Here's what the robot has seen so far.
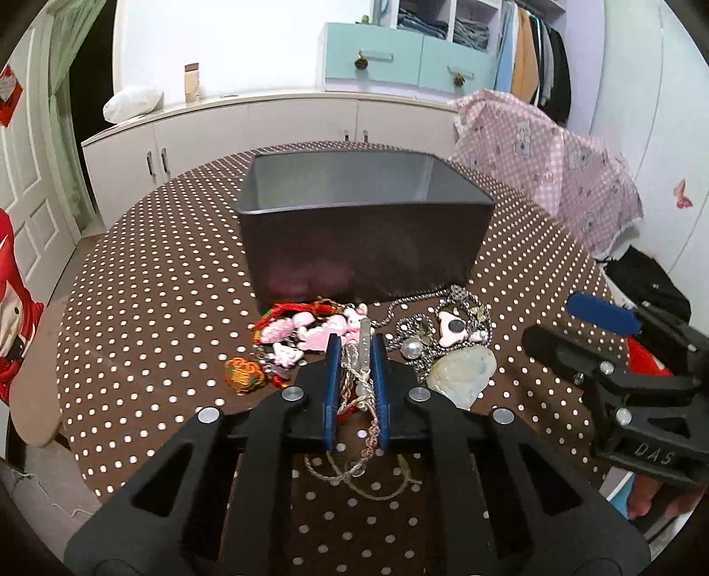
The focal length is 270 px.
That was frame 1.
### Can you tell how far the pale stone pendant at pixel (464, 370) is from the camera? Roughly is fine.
About 5 inches.

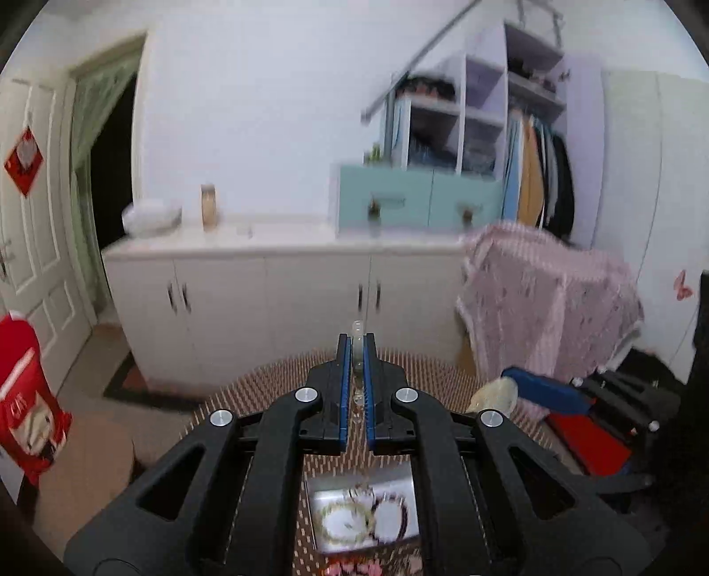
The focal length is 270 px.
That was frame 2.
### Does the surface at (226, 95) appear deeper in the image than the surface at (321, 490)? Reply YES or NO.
YES.

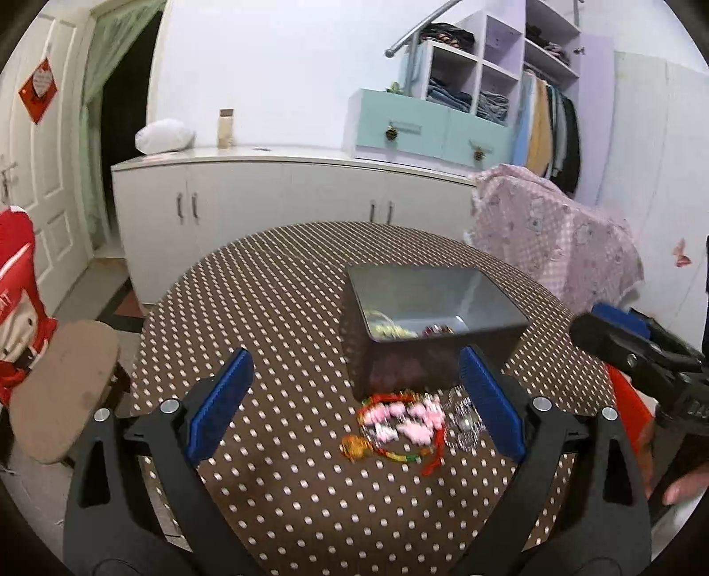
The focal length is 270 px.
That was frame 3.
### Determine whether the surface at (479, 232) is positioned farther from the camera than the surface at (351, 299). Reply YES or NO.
YES.

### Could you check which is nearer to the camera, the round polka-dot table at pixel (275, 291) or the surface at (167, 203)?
The round polka-dot table at pixel (275, 291).

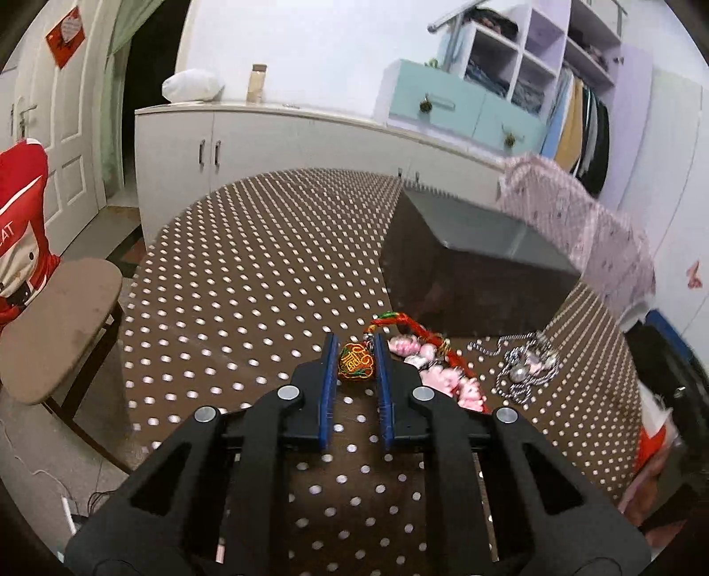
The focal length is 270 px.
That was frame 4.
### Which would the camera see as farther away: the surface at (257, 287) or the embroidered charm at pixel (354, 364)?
The surface at (257, 287).

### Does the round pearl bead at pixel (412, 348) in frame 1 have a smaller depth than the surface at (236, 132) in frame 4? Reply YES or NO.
YES.

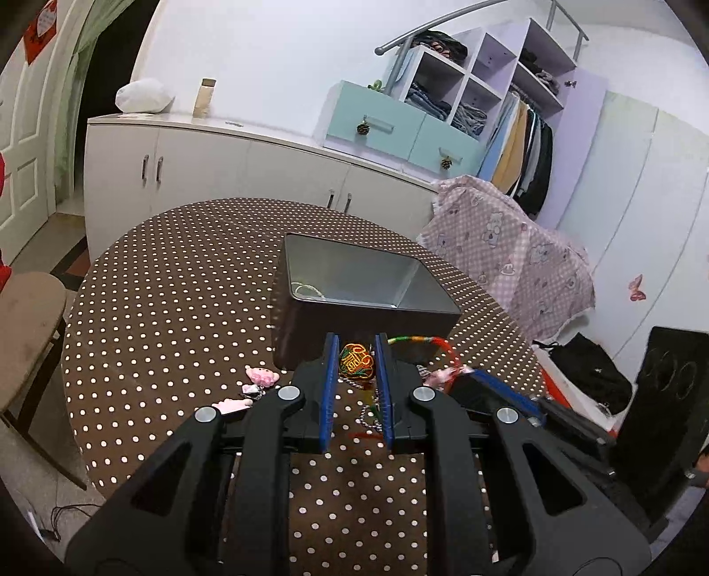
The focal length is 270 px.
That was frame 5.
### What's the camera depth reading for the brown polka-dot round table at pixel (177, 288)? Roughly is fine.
About 8 inches.

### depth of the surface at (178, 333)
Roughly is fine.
About 7 inches.

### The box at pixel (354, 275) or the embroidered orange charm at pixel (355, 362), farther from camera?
The box.

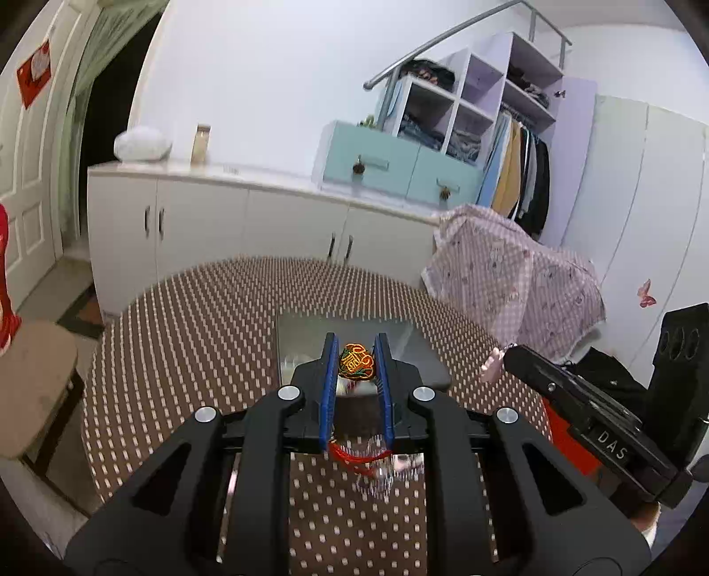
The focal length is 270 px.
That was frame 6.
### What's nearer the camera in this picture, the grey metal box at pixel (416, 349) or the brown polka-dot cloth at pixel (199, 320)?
The grey metal box.

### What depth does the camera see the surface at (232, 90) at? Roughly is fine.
About 41 inches.

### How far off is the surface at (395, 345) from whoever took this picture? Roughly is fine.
About 10 inches.

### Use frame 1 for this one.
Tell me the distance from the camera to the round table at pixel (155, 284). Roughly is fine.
About 6 inches.

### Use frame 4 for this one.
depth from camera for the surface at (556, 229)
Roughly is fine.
About 30 inches.

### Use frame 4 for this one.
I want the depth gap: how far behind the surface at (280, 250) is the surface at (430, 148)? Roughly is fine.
About 27 inches.

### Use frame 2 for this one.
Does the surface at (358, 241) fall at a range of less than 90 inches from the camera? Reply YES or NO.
YES.

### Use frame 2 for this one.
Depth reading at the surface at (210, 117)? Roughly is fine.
About 42 inches.

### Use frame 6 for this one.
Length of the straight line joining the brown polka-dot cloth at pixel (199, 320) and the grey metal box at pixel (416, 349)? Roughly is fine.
About 10 inches.

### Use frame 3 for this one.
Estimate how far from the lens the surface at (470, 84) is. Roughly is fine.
About 37 inches.

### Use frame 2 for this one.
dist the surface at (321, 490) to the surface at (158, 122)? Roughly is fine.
About 65 inches.

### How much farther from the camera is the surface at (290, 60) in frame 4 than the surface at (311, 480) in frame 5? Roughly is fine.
35 inches.

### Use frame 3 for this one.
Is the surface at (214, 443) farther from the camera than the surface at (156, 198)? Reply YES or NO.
NO.

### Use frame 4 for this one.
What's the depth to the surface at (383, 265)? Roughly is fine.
About 9 inches.

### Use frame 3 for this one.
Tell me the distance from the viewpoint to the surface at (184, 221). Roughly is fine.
About 36 inches.

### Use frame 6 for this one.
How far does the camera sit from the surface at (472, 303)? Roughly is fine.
About 38 inches.

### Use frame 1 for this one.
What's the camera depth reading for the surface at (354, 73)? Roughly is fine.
About 32 inches.

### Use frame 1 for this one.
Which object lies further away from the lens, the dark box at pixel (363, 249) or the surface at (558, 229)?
The surface at (558, 229).

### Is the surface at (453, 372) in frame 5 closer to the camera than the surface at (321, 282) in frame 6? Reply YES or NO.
YES.

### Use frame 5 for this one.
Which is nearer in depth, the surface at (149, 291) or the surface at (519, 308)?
The surface at (149, 291).

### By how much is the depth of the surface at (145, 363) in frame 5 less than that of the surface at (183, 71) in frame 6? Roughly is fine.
31 inches.

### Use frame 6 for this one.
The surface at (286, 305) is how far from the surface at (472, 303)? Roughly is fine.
About 32 inches.

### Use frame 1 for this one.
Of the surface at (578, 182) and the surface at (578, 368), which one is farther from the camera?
The surface at (578, 182).

